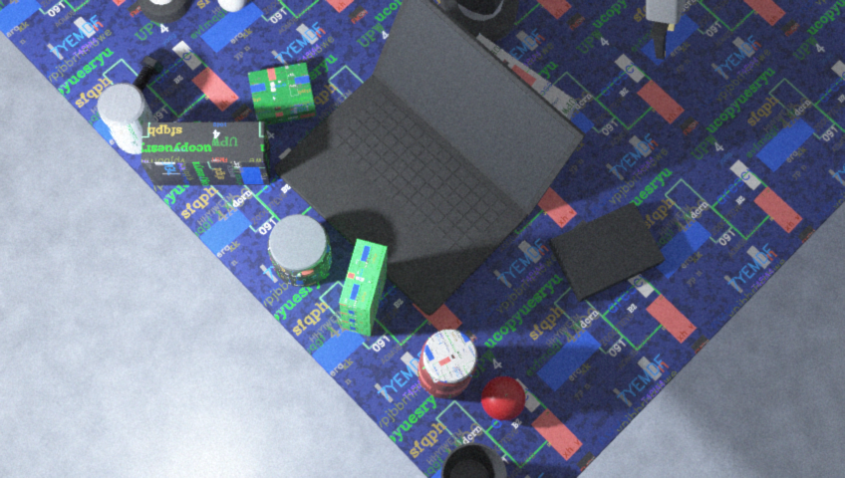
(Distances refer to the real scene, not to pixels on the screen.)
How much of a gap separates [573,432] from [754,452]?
1098 mm

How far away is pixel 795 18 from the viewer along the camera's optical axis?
72.09 inches

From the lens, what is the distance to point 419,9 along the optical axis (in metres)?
1.616

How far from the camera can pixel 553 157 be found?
160.8 centimetres

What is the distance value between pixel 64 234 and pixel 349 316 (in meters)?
1.312

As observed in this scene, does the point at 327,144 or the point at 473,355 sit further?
the point at 327,144

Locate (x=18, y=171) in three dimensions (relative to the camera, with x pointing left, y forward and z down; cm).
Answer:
(94.4, 268.6, -15.7)

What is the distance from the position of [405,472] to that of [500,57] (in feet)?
3.797

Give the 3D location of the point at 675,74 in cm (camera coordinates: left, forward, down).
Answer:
(-39.4, 179.6, -25.7)

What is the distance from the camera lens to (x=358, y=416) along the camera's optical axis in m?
2.561

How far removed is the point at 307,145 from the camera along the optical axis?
67.92 inches

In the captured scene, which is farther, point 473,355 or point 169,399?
point 169,399

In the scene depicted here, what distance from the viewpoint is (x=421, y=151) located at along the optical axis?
1.729m

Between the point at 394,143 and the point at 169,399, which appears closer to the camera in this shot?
the point at 394,143

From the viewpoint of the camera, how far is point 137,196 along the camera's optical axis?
105.56 inches

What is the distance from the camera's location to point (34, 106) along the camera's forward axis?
2.733 metres

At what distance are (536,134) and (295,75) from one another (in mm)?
390
